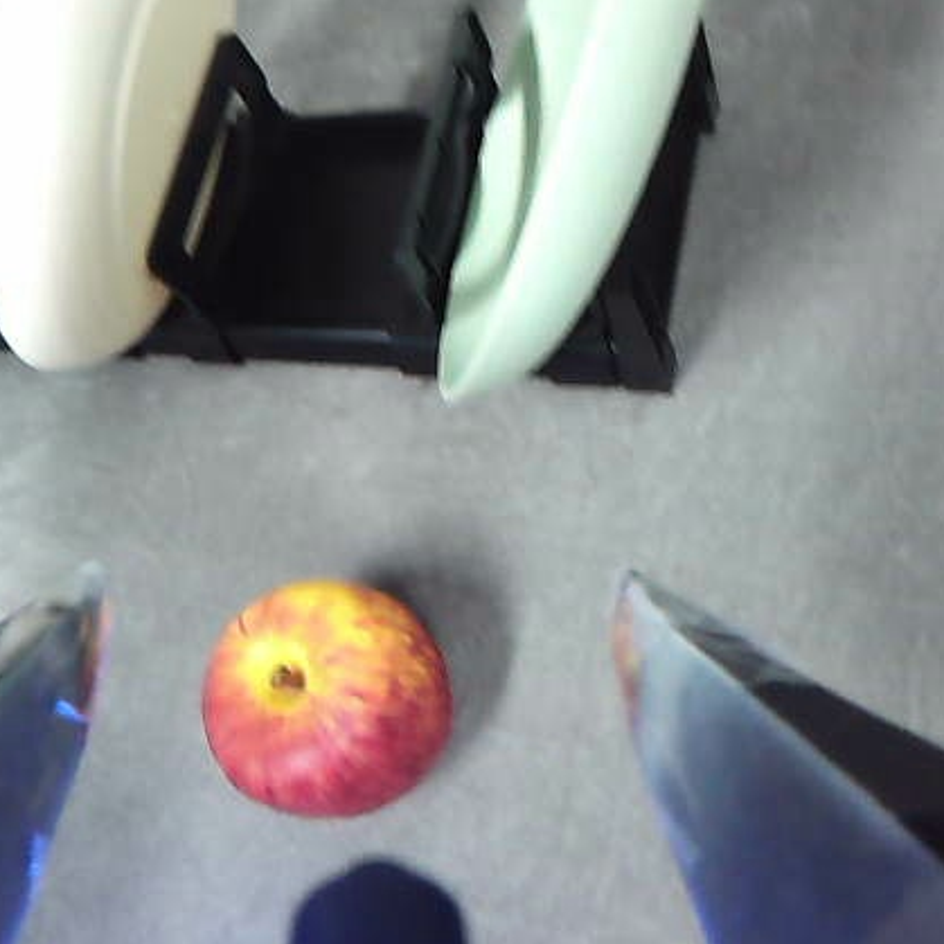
To bring the apple to the plate @ (107, 7), is the motion to the right or to the left in the image?
[1] left
[2] right
1
For reaching the apple, does the plate @ (107, 7) go up or down in the picture?
[1] down
[2] up
1
Is the apple under 60 millimeters wide?
[1] No
[2] Yes
1
